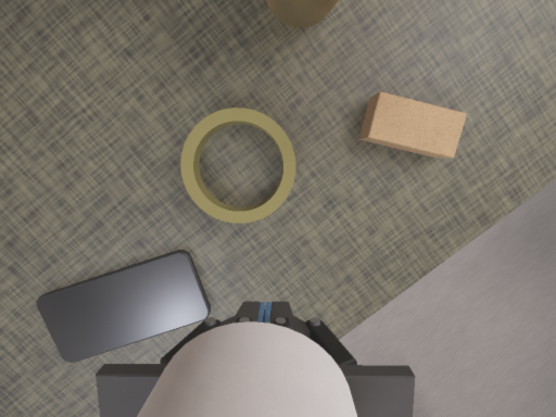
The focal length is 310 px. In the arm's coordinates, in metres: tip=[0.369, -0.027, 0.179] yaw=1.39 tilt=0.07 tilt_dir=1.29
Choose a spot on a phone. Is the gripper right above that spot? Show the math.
Phone: at (125, 306)
Spot straight below the gripper: (265, 242)
Error right in the picture: about -0.133 m
Error up in the picture: about -0.057 m
Picture right, in the arm's axes = (cos(yaw), sin(yaw)) = (cos(1.39), sin(1.39)) = (0.180, 0.984)
Picture up, in the arm's axes = (-sin(yaw), cos(yaw)) = (-0.984, 0.180)
Move = error right * picture right + error up * picture up = -0.133 * (0.180, 0.984) + (-0.057) * (-0.984, 0.180) = (0.032, -0.141) m
Goal = tip + move = (0.369, -0.027) + (0.032, -0.141) = (0.401, -0.168) m
Distance to move = sqrt(0.032^2 + (-0.141)^2) = 0.145 m
Lined up (within 0.02 m)? 0.145 >= 0.02, so no
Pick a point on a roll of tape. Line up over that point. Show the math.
Roll of tape: at (194, 174)
Spot straight below the gripper: (265, 242)
Error right in the picture: about -0.059 m
Error up in the picture: about 0.067 m
Picture right, in the arm's axes = (cos(yaw), sin(yaw)) = (cos(1.39), sin(1.39)) = (0.180, 0.984)
Picture up, in the arm's axes = (-sin(yaw), cos(yaw)) = (-0.984, 0.180)
Move = error right * picture right + error up * picture up = -0.059 * (0.180, 0.984) + 0.067 * (-0.984, 0.180) = (-0.077, -0.046) m
Goal = tip + move = (0.369, -0.027) + (-0.077, -0.046) = (0.292, -0.073) m
Distance to move = sqrt((-0.077)^2 + (-0.046)^2) = 0.090 m
Lined up to begin with (within 0.02 m)? 0.090 >= 0.02, so no
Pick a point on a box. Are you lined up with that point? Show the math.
Box: at (412, 125)
Spot straight below the gripper: (265, 242)
Error right in the picture: about 0.125 m
Error up in the picture: about 0.106 m
Picture right, in the arm's axes = (cos(yaw), sin(yaw)) = (cos(1.39), sin(1.39)) = (0.180, 0.984)
Picture up, in the arm's axes = (-sin(yaw), cos(yaw)) = (-0.984, 0.180)
Move = error right * picture right + error up * picture up = 0.125 * (0.180, 0.984) + 0.106 * (-0.984, 0.180) = (-0.082, 0.142) m
Goal = tip + move = (0.369, -0.027) + (-0.082, 0.142) = (0.287, 0.115) m
Distance to move = sqrt((-0.082)^2 + 0.142^2) = 0.164 m
Lined up (within 0.02 m)? 0.164 >= 0.02, so no
